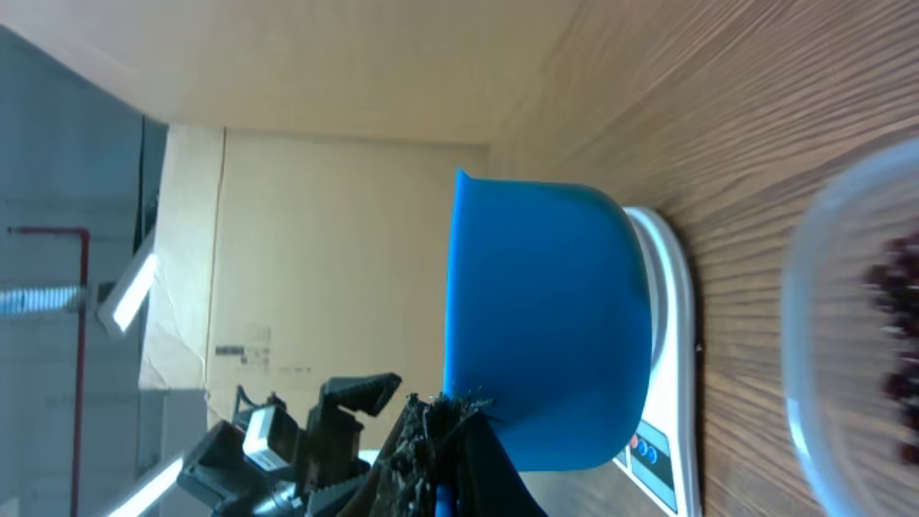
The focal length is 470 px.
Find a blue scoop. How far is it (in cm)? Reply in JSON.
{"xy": [547, 282], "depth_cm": 10.6}
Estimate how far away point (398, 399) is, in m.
1.109
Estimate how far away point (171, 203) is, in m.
1.039
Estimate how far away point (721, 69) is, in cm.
29.9
